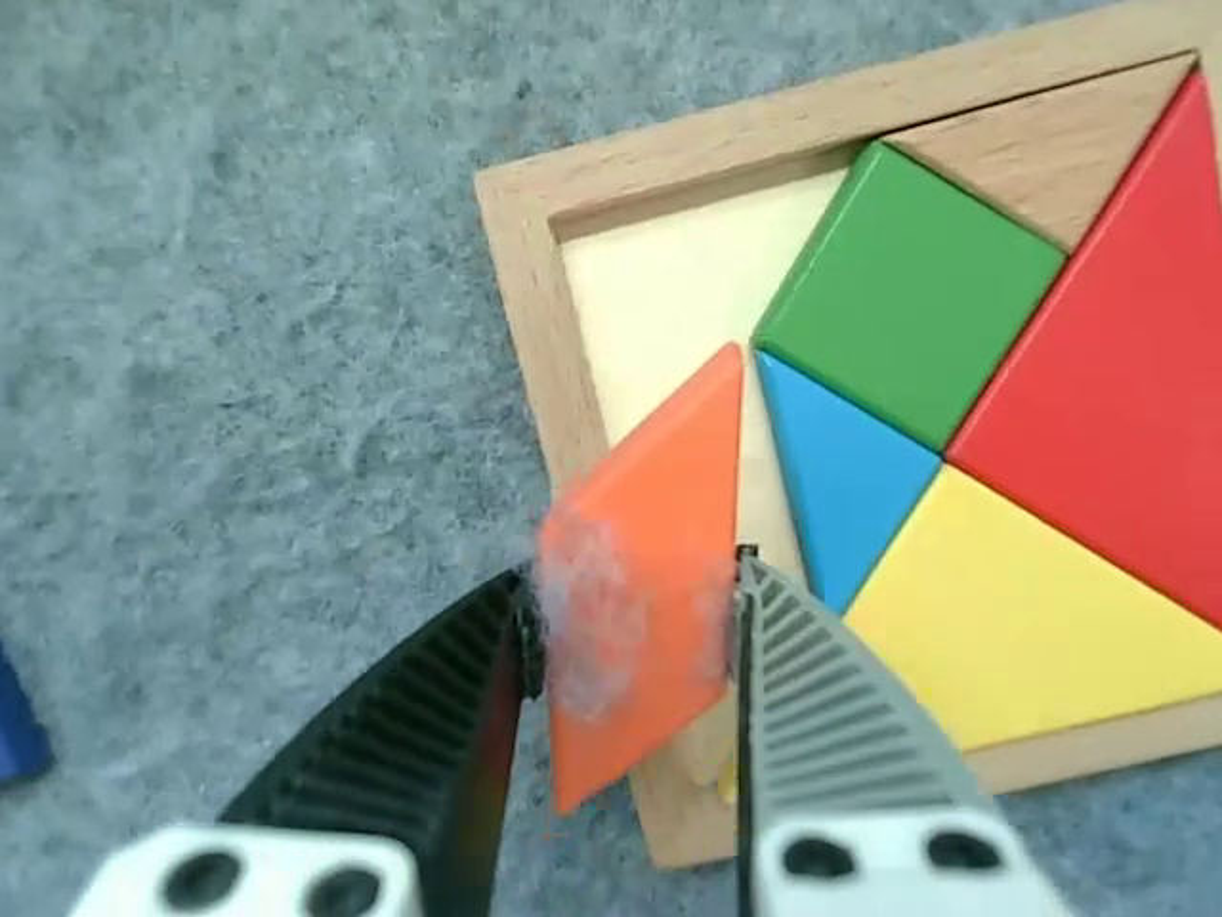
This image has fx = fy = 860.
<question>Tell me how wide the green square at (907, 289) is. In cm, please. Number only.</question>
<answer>3.5</answer>
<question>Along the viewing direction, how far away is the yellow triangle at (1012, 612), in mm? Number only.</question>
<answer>140</answer>
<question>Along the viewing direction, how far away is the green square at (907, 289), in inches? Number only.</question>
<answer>5.2</answer>
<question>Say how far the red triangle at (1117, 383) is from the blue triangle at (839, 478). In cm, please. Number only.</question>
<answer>4.5</answer>
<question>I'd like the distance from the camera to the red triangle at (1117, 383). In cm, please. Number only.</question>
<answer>13.5</answer>
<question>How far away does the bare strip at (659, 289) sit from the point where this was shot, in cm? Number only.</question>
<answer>14.1</answer>
